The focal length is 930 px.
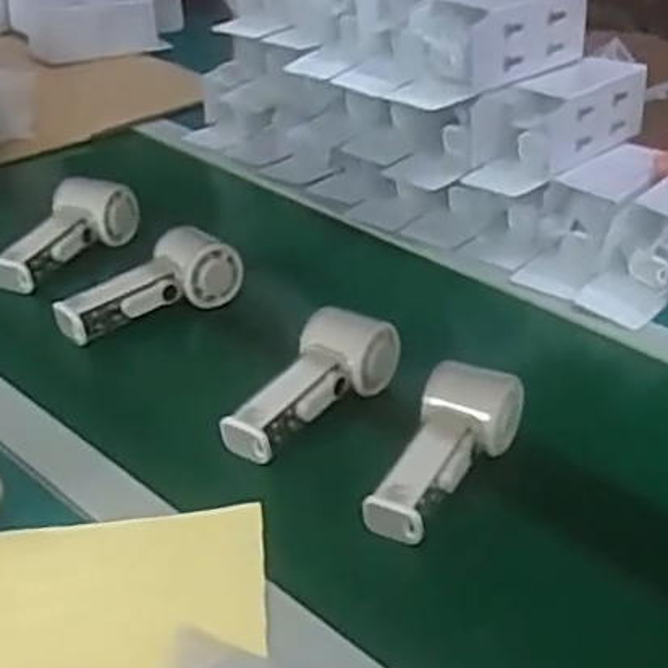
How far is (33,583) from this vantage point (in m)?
0.551

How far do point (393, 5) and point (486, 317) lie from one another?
0.319 metres

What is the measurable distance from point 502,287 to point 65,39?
908mm

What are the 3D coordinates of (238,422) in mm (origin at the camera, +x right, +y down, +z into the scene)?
(-62, 62, 644)

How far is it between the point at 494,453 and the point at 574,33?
1.752 feet

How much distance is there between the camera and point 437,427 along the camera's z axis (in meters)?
0.630

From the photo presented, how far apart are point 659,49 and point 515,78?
4.246 feet

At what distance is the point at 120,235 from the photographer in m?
0.944

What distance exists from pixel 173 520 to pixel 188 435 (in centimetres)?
29.5

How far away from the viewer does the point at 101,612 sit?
530 millimetres

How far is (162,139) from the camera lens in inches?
49.06

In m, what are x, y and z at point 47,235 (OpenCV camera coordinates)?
(-0.253, -0.084, 0.896)

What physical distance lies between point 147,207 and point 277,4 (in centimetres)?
30.4

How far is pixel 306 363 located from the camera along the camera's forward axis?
2.274 feet

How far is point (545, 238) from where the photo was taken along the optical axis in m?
0.904

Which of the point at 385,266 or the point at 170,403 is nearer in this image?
the point at 170,403

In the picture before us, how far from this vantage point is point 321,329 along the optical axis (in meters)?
0.704

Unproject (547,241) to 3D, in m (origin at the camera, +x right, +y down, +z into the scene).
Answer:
(0.211, -0.088, 0.905)

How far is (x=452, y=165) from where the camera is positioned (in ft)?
3.081

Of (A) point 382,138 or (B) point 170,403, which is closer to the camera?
(B) point 170,403
